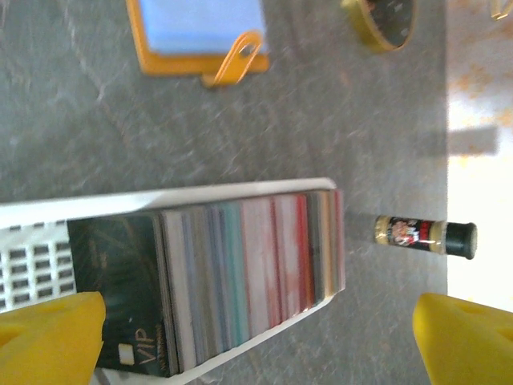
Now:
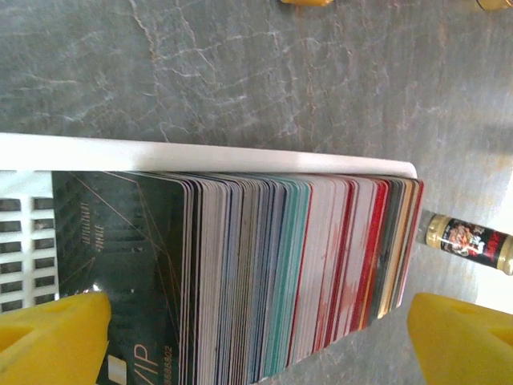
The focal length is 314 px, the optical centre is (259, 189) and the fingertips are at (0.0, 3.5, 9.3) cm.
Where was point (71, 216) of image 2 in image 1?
[83, 251]
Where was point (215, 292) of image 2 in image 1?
[184, 283]
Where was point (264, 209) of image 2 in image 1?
[209, 225]
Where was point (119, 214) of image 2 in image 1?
[114, 244]
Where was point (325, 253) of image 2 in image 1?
[263, 250]
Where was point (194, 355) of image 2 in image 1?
[176, 329]
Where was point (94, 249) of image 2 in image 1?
[102, 270]
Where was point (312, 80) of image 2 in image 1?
[242, 131]
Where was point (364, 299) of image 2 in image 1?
[306, 284]
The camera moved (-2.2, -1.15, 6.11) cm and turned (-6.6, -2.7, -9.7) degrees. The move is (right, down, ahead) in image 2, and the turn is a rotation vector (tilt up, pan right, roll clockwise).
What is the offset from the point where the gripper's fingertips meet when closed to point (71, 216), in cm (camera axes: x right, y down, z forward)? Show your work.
In image 1: (83, 251)
Lens distortion: small
Without the rotation = (83, 251) rotated by (6.6, 2.7, 9.7) degrees = (99, 185)
Parallax in y = 185 - 216 = -31 px
Pixels from centre = 185 - 189 = -4 px
Depth = (focal length * move down - pixels from centre * move ahead) / parallax = (314 * (-1.15) - (-4) * 6.11) / (-31) = (-361.1 - (-24.44)) / (-31) = -336.66 / (-31) = 10.9 cm
Right of the camera = (x - centre x) * depth / focal length = (71 - 259) * 10.9 / 314 = -6.5 cm
Down from the camera = (y - centre y) * depth / focal length = (216 - 189) * 10.9 / 314 = 0.9 cm
Offset = (right, down, depth) - fingertips = (-6.5, 0.9, 10.9) - (0.0, 3.5, 9.3) = (-6.5, -2.6, 1.6) cm
Between the fingers? no
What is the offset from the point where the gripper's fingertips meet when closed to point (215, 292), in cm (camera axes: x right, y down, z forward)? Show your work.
In image 1: (184, 283)
Lens distortion: small
Without the rotation = (184, 283) rotated by (6.6, 2.7, 9.7) degrees = (190, 232)
Parallax in y = 232 - 292 = -60 px
Pixels from centre = 232 - 189 = 43 px
Depth = (focal length * move down - pixels from centre * move ahead) / parallax = (314 * (-1.15) - 43 * 6.11) / (-60) = (-361.1 - 262.73) / (-60) = -623.83 / (-60) = 10.4 cm
Right of the camera = (x - centre x) * depth / focal length = (215 - 259) * 10.4 / 314 = -1.5 cm
Down from the camera = (y - centre y) * depth / focal length = (292 - 189) * 10.4 / 314 = 3.4 cm
Offset = (right, down, depth) - fingertips = (-1.5, 3.4, 10.4) - (0.0, 3.5, 9.3) = (-1.5, -0.1, 1.1) cm
Between the fingers? maybe
